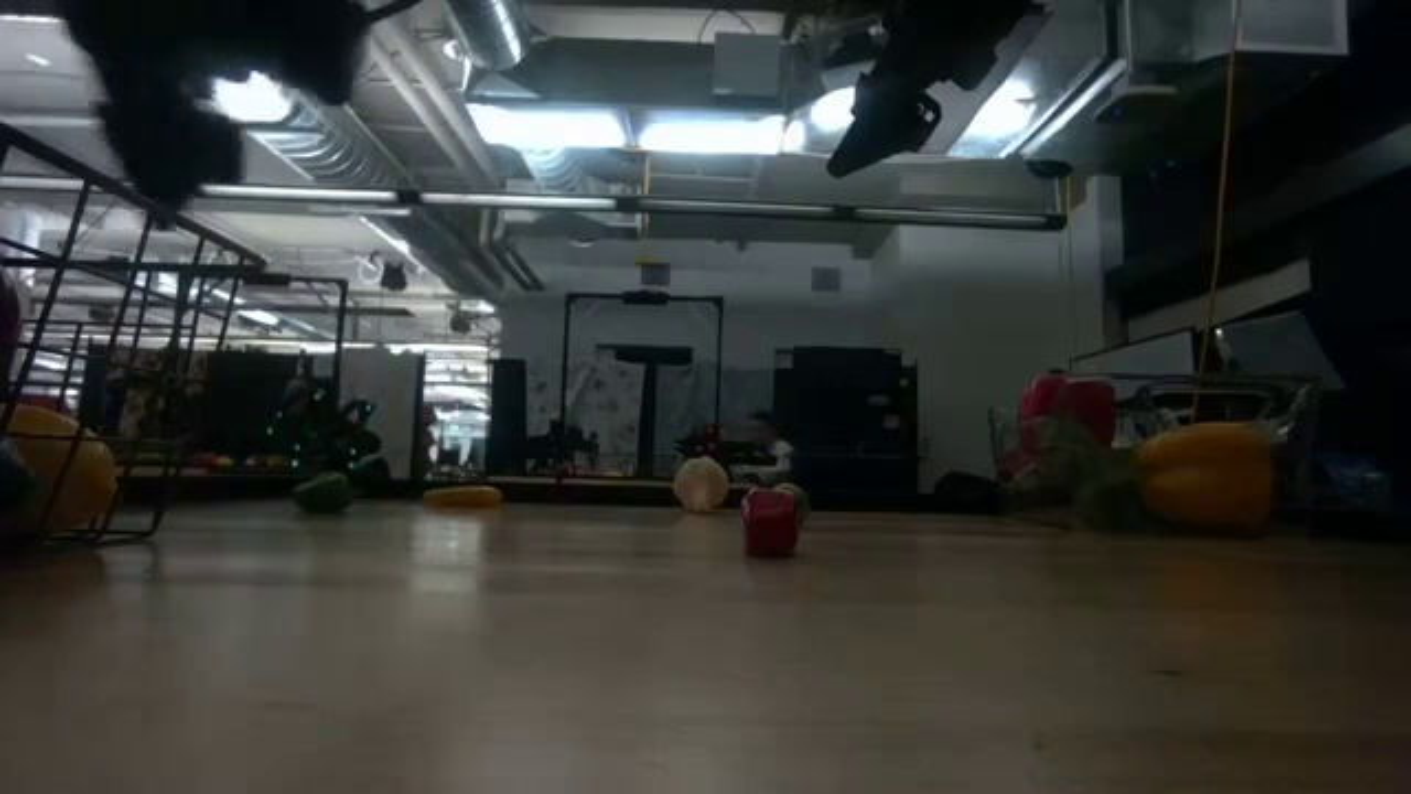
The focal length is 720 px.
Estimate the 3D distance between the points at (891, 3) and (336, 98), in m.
0.32
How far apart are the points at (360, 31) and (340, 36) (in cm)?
1.6
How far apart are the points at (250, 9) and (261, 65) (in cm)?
3.2
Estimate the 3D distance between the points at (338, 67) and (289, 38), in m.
0.02
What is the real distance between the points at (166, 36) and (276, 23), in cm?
6.2
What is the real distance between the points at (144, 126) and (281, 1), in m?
0.10
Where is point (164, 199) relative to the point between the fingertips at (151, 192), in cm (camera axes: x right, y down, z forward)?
-1.1, -0.3, 2.1
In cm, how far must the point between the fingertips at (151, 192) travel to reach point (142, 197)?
2.5
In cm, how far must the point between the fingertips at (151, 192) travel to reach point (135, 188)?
2.8
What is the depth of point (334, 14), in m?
0.35
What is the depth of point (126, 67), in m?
0.28
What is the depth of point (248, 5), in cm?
33.6
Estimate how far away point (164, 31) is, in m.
0.29
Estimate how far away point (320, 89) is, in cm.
37.4
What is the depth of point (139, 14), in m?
0.29
